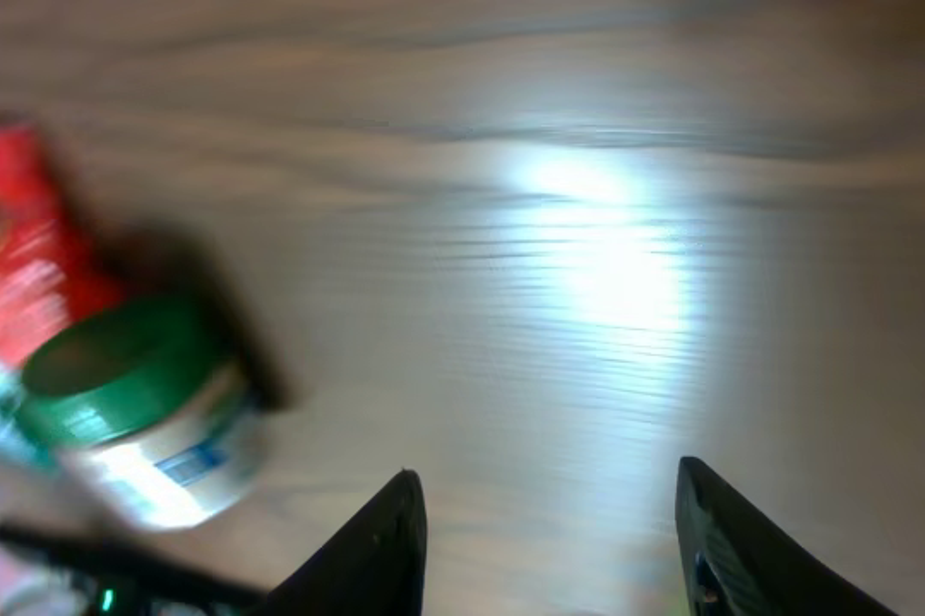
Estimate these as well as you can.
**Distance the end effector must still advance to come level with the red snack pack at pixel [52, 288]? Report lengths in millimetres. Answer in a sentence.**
Ignoring sideways offset, the red snack pack at pixel [52, 288] is ahead of the fingertips along the approach axis by 137 millimetres.

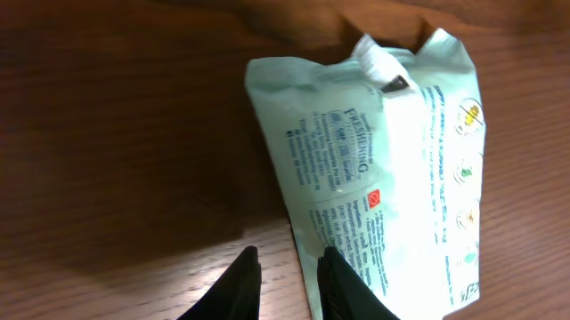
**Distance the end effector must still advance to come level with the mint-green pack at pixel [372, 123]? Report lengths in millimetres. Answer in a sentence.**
Ignoring sideways offset, the mint-green pack at pixel [372, 123] is ahead of the fingertips along the approach axis by 20 millimetres.

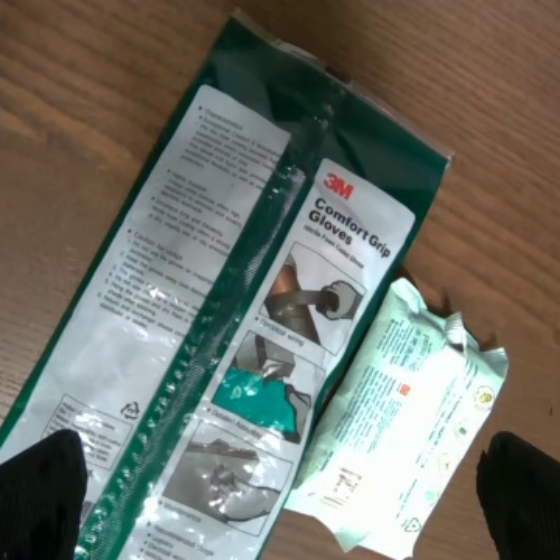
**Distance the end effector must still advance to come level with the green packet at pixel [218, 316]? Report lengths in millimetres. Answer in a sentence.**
Ignoring sideways offset, the green packet at pixel [218, 316] is ahead of the fingertips along the approach axis by 136 millimetres.

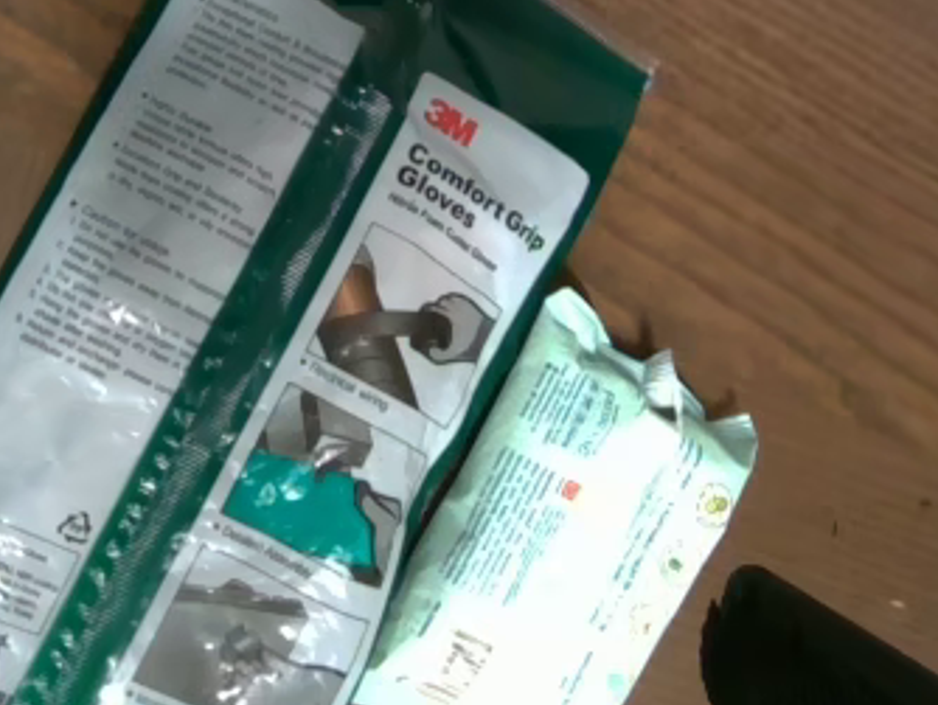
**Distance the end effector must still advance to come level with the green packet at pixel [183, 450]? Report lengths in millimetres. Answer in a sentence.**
Ignoring sideways offset, the green packet at pixel [183, 450] is ahead of the fingertips along the approach axis by 124 millimetres.

